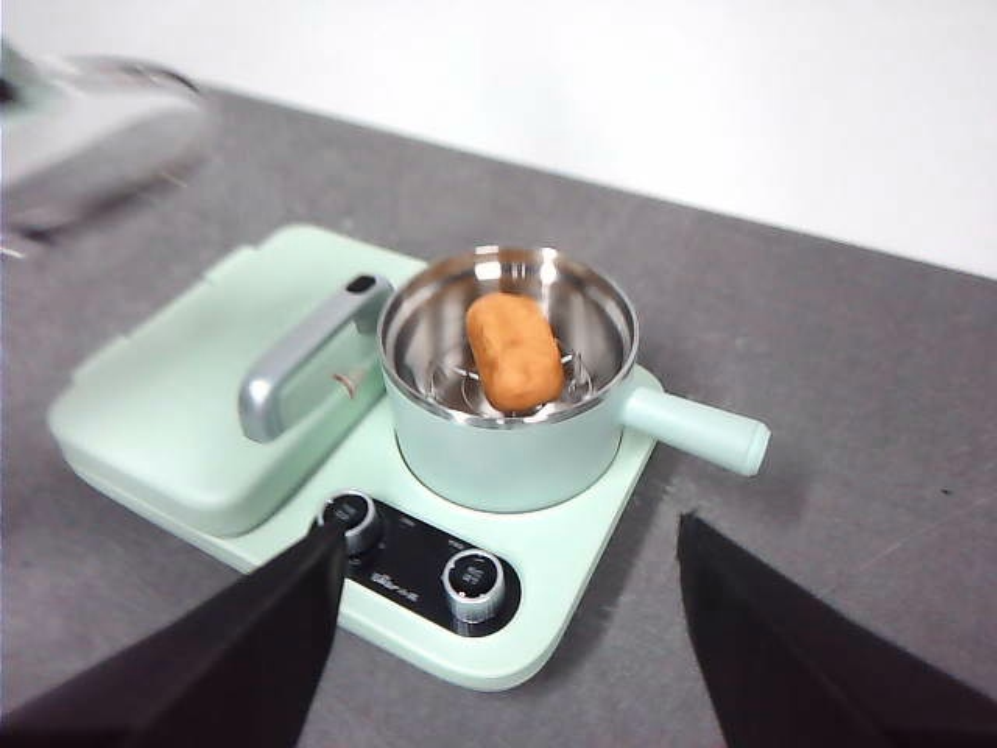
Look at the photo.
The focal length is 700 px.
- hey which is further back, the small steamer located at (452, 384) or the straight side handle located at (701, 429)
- The small steamer
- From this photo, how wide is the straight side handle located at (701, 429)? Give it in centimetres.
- 2.9 cm
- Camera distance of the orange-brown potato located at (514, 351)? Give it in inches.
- 16.0 in
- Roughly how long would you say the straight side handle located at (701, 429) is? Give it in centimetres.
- 8.0 cm
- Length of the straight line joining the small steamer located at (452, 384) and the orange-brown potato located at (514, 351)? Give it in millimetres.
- 64 mm
